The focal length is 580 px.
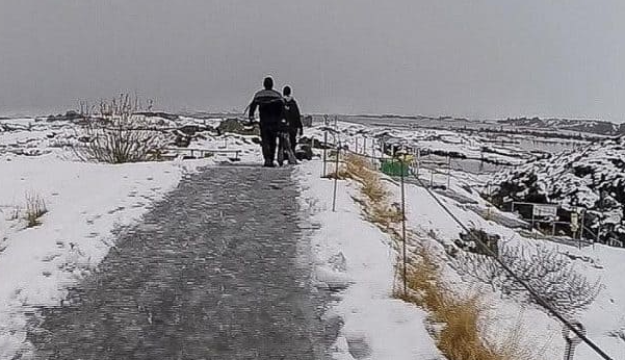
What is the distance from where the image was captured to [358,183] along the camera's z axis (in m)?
11.9

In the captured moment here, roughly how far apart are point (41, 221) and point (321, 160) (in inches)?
382

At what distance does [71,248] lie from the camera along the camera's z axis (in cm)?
685

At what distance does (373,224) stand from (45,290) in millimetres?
4793

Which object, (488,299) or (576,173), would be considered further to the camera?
(576,173)

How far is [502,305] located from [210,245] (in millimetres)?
4221

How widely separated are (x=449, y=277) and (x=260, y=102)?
7.30 meters

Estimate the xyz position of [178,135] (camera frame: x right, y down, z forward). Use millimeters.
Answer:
(-8587, -2810, 36717)

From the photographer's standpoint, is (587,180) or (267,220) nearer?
(267,220)

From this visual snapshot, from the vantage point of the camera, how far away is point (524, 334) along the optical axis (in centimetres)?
691

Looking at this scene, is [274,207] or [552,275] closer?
[274,207]

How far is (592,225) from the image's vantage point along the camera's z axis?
26476 mm

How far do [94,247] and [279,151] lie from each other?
26.9ft

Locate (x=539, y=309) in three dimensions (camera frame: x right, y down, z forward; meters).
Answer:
(3.34, 1.94, 8.97)

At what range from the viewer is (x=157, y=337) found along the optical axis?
4.84m

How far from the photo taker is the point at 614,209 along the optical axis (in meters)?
28.5

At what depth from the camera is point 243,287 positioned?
19.9 ft

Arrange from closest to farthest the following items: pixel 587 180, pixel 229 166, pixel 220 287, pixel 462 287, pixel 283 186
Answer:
1. pixel 220 287
2. pixel 462 287
3. pixel 283 186
4. pixel 229 166
5. pixel 587 180

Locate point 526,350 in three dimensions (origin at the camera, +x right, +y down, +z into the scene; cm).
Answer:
(203, 163, 572)

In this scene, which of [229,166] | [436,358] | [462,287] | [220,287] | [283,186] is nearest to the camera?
[436,358]

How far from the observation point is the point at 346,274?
6453mm

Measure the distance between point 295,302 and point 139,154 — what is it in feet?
47.6

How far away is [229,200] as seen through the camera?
10009 mm
